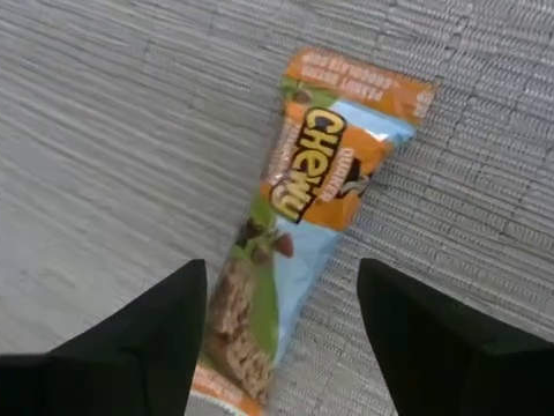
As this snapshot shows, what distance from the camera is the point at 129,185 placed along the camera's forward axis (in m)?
0.15

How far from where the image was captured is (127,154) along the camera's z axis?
0.15 m

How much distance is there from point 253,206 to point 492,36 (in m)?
0.09

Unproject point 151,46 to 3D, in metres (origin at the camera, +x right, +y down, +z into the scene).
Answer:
(-0.048, -0.062, 0.140)

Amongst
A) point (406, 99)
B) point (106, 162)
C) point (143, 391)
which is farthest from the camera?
point (106, 162)

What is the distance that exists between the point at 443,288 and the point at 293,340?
0.06 metres

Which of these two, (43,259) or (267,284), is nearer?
(267,284)

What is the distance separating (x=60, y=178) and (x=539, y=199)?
0.18 metres

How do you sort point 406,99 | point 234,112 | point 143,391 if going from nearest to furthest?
point 143,391
point 406,99
point 234,112

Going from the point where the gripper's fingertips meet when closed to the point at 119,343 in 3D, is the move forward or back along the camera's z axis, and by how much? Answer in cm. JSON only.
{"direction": "back", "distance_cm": 5.2}

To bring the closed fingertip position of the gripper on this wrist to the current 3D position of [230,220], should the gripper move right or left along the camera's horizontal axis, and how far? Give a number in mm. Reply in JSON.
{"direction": "left", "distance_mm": 20}

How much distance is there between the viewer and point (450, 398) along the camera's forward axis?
67mm

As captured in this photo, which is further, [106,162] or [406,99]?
[106,162]

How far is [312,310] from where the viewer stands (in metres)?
0.14

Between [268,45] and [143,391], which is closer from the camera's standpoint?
[143,391]

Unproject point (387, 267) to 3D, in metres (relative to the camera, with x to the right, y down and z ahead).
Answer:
(0.028, 0.015, 0.099)

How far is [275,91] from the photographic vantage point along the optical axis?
131 mm

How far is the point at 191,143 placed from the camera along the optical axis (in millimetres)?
144

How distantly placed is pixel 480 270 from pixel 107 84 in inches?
6.08

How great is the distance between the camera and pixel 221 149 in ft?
0.46

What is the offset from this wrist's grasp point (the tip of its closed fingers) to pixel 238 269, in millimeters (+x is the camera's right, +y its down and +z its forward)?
(-16, 3, 21)

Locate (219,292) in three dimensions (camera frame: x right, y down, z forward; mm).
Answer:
(-21, 31, 136)

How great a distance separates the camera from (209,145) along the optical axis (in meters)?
0.14

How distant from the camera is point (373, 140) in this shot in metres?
0.11

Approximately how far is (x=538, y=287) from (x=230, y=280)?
3.83 inches

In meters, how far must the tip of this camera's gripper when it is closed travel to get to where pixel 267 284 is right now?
0.02
